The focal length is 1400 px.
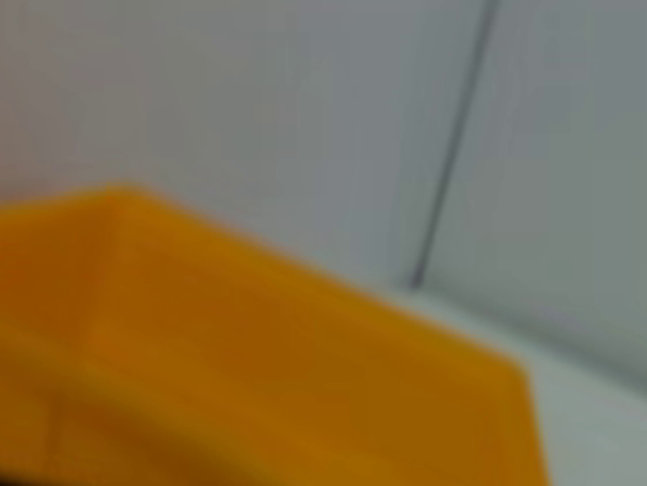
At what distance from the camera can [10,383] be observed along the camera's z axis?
419 millimetres

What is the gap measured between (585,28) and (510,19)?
0.157 feet

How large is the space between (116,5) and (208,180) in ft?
0.405

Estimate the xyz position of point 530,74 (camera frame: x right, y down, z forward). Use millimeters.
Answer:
(121, -98, 814)

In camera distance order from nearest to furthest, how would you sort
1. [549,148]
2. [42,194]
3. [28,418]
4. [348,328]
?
[28,418], [348,328], [42,194], [549,148]

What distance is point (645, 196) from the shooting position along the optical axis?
0.787 m

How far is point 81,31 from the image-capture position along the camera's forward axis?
1.830 feet

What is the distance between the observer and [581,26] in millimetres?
792

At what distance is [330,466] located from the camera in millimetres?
511

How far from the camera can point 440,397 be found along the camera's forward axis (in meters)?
0.484

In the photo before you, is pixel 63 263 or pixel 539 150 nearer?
pixel 63 263

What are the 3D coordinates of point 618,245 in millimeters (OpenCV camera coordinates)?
(170, 1, 802)

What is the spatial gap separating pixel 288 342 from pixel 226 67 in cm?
18.0

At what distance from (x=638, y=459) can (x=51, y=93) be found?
337 millimetres

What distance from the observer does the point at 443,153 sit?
866mm

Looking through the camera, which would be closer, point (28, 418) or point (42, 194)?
point (28, 418)

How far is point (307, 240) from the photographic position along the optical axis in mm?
770

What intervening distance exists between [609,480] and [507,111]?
0.254 meters

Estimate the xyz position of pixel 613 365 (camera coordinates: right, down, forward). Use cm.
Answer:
(17.0, 7.2, 81.7)

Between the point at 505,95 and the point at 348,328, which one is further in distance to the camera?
the point at 505,95

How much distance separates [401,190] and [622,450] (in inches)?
8.95

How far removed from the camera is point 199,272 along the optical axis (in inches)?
20.91

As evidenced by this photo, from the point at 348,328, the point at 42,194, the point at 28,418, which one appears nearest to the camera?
the point at 28,418
